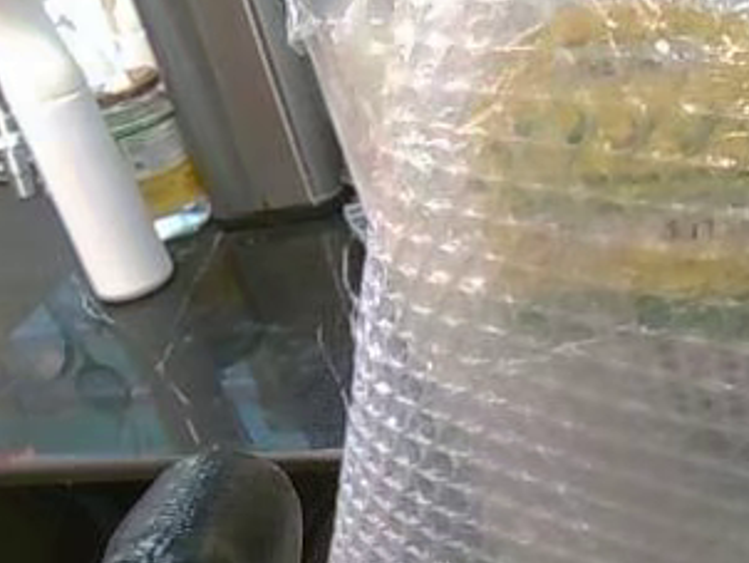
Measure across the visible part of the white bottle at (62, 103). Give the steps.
Real size ≈ 4.6 cm
Endpoints: (20, 124), (88, 92)
Size in pixels = √((88 - 20)² + (124 - 92)²) = 75 px
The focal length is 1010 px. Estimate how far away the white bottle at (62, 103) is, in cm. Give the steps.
Depth = focal length · real size / size in pixels = 1010 · 4.6 / 75 = 61.9 cm
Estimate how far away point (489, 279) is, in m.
0.205
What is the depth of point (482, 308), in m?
0.209
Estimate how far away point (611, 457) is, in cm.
21.9
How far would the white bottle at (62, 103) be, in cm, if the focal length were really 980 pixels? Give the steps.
Depth = focal length · real size / size in pixels = 980 · 4.6 / 75 = 60.1 cm
